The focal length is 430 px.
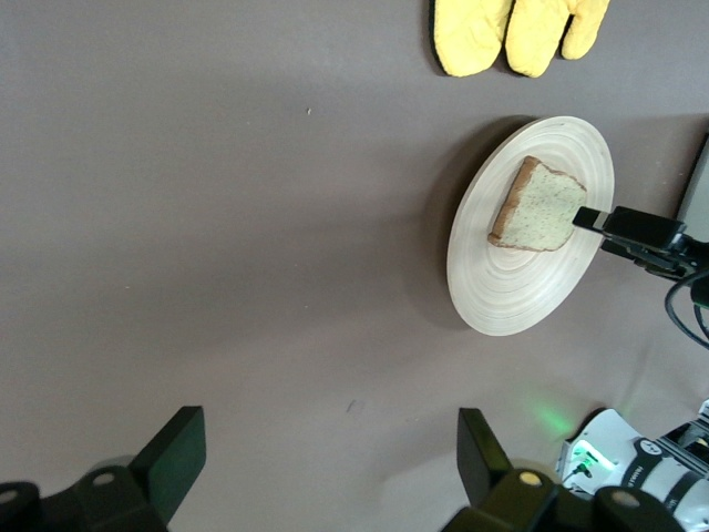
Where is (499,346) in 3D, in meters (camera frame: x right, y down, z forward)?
(0.228, 0.122, 0.692)

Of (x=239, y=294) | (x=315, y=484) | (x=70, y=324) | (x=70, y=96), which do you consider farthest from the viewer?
(x=315, y=484)

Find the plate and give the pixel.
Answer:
(521, 288)

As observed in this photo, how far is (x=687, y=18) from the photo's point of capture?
61.0 centimetres

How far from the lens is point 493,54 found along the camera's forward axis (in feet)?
1.488

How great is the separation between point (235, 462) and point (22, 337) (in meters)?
0.275

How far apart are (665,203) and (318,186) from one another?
2.271 ft

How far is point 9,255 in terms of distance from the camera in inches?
12.92

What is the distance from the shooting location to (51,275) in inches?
13.67

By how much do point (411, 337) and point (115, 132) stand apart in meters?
0.414

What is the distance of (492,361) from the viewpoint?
69.9 centimetres

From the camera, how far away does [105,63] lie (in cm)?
31.3

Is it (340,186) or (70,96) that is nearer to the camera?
(70,96)

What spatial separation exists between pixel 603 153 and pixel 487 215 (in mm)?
186

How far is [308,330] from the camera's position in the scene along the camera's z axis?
49.7 cm

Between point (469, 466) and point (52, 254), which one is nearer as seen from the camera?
point (469, 466)

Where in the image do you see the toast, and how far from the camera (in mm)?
(543, 204), 557 mm

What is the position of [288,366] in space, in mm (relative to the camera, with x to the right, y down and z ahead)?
(-81, 112, 503)

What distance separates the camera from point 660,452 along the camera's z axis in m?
0.882
